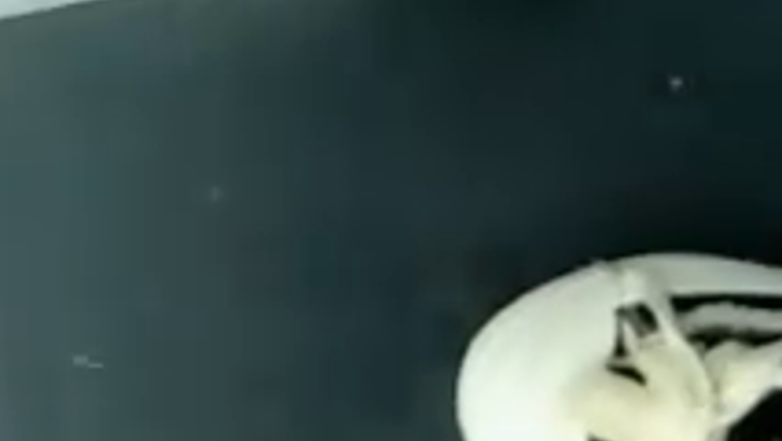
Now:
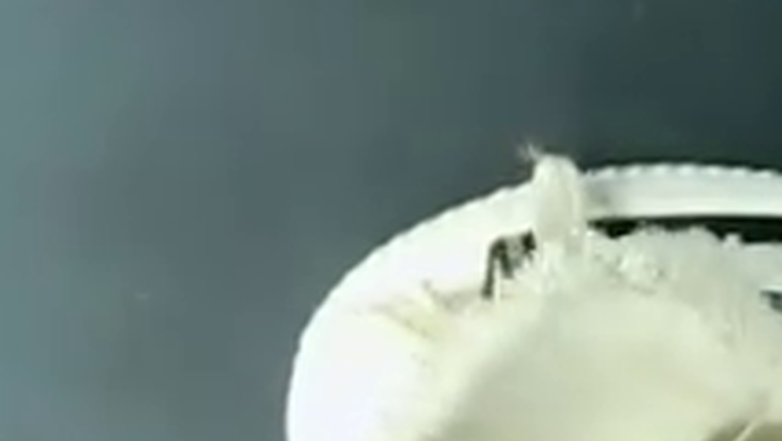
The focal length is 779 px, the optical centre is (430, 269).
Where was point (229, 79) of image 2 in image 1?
[394, 182]
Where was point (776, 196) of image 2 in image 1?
[754, 280]
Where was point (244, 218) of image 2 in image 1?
[404, 282]
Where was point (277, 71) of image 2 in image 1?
[433, 180]
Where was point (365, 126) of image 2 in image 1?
[500, 222]
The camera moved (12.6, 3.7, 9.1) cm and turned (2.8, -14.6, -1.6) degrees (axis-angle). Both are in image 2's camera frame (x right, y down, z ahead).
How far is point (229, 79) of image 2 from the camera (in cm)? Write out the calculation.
Same point in image 1: (394, 182)
Lens distortion: too large to triangulate
Depth by eye ≈ 22.1 cm
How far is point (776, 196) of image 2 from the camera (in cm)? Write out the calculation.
Same point in image 1: (754, 280)
Lens distortion: too large to triangulate
Depth by eye ≈ 17.4 cm
